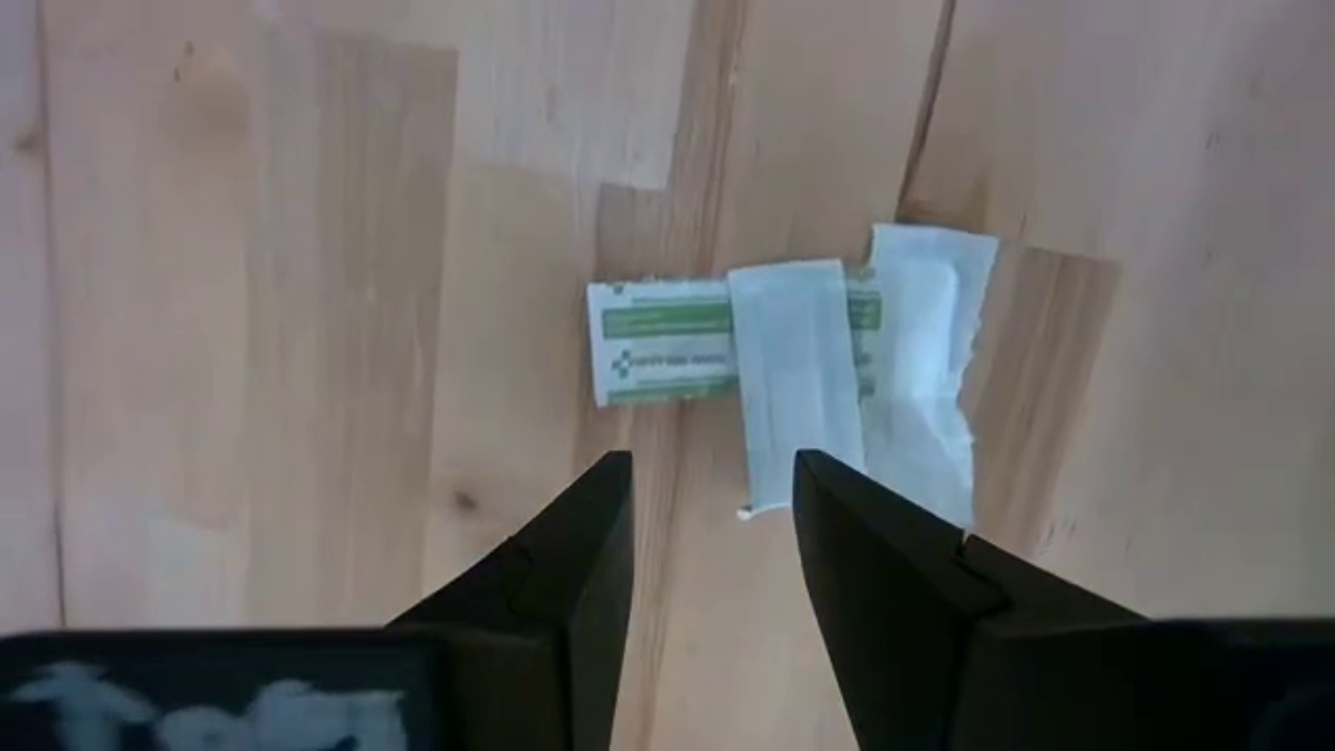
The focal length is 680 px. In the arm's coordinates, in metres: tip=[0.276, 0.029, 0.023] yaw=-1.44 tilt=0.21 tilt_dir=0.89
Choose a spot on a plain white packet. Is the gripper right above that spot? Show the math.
Plain white packet: at (789, 295)
Where the gripper would land: (738, 440)
Gap right in the picture ≈ 0.009 m
Gap up in the picture ≈ 0.028 m
Picture right, in the arm's axes = (cos(yaw), sin(yaw)) = (cos(-1.44), sin(-1.44)) = (0.130, -0.991)
Picture up, in the arm's axes = (-sin(yaw), cos(yaw)) = (0.991, 0.130)
Move = gap right × picture right + gap up × picture up = 0.009 × (0.130, -0.991) + 0.028 × (0.991, 0.130) = (0.029, -0.005) m
Target = tip + move = (0.276, 0.029) + (0.029, -0.005) = (0.305, 0.024) m
Length of the move = √(0.029² + (-0.005)²) = 0.029 m
Lined up (within 0.02 m)? 0.029 ≥ 0.02, so no
